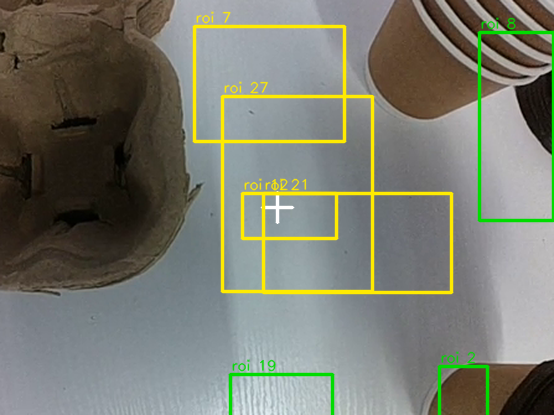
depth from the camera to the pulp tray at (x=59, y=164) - 7.0 inches
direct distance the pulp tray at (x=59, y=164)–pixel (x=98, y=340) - 3.7 inches
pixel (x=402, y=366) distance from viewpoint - 9.1 inches
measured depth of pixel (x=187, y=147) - 9.1 inches
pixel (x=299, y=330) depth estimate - 8.8 inches
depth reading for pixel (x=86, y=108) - 7.0 inches
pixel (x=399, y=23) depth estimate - 7.9 inches
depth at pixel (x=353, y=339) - 9.0 inches
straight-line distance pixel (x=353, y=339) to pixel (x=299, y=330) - 1.3 inches
